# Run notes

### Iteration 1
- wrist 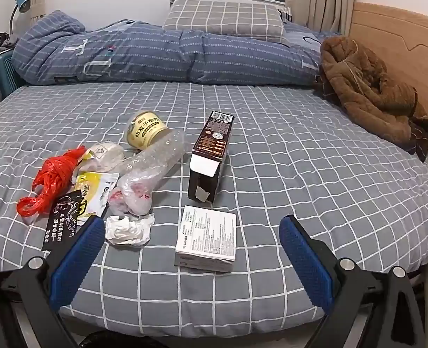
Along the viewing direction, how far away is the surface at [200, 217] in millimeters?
Approximately 270 millimeters.
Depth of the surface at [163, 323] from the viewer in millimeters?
Approximately 216 millimeters.
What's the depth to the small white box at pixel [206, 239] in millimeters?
Approximately 247 millimeters.
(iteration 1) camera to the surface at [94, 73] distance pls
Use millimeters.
Approximately 784 millimeters.

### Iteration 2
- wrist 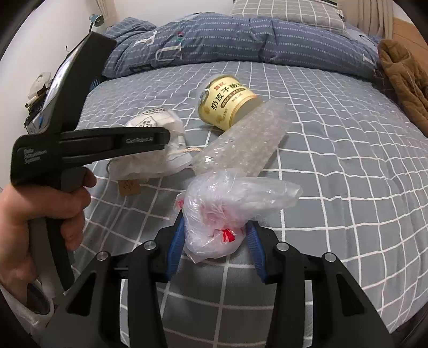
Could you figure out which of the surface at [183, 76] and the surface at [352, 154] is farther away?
The surface at [183, 76].
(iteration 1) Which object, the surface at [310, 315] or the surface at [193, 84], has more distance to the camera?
The surface at [193, 84].
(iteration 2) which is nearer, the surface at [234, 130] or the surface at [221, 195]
The surface at [221, 195].
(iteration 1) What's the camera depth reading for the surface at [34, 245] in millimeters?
Approximately 228 millimeters.
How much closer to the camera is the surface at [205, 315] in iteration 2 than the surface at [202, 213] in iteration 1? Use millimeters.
180 millimeters.
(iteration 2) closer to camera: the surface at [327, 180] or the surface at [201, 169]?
The surface at [201, 169].
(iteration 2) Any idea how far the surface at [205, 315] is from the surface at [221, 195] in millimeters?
Approximately 103 millimeters.
